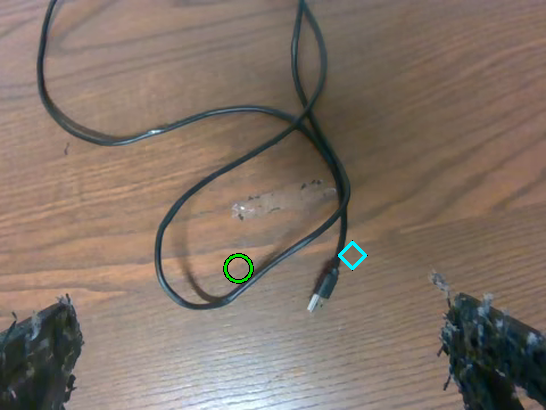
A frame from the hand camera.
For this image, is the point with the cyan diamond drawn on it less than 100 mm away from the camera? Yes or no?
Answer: No.
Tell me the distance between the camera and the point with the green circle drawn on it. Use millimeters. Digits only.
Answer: 281
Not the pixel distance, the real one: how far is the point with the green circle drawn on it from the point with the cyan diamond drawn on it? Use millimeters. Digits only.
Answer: 85
